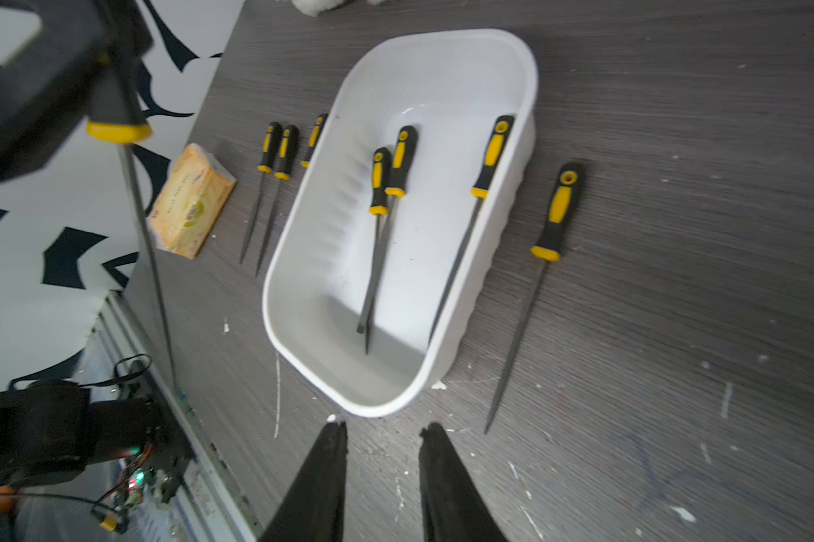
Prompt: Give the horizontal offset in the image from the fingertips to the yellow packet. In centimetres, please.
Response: 25.4 to the left

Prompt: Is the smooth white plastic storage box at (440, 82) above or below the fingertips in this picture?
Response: above

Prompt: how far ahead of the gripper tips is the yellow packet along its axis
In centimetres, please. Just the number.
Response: 36.8

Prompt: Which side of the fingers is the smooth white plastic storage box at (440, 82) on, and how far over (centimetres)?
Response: 4.0 to the right

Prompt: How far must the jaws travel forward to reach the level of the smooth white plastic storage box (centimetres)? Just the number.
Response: 23.6

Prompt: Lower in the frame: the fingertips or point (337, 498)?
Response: point (337, 498)

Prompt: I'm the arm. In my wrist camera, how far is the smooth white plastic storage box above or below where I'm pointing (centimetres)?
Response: 8.0 up

